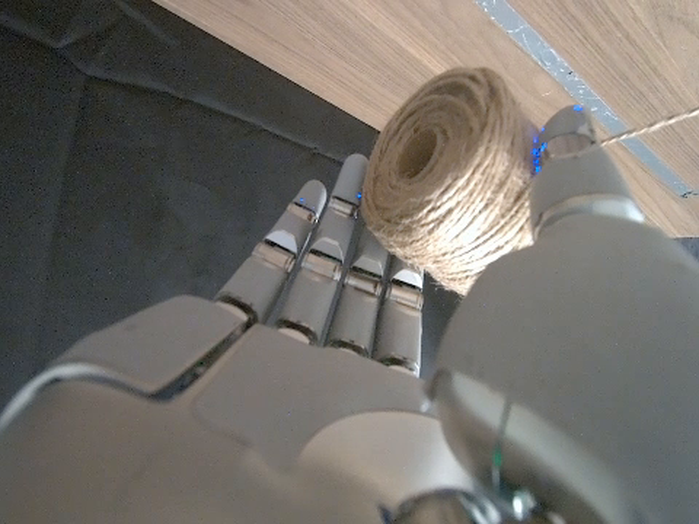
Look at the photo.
[request] What's the spatial distance between the spot at (x=286, y=182) and the roll seen at (x=450, y=172)?
(A) 7.5 inches
(B) 16.0 inches
(C) 3.5 inches
(D) 34.0 inches
[reply] (B) 16.0 inches
[request] Find the depth of the roll seen at (x=450, y=172).
(A) 2.5 inches
(B) 3.8 inches
(C) 5.9 inches
(D) 1.6 inches
[reply] (B) 3.8 inches
[request] Out of the spot at (x=407, y=178) and the spot at (x=335, y=163), which one is the farther away?
(A) the spot at (x=407, y=178)
(B) the spot at (x=335, y=163)
[reply] (B) the spot at (x=335, y=163)
[request] Distance of the spot at (x=143, y=221) from the lens?
(A) 16.2 inches
(B) 10.9 inches
(C) 24.2 inches
[reply] (A) 16.2 inches
[request] Range to the spot at (x=26, y=114)?
(A) 10.5 inches
(B) 14.8 inches
[reply] (B) 14.8 inches
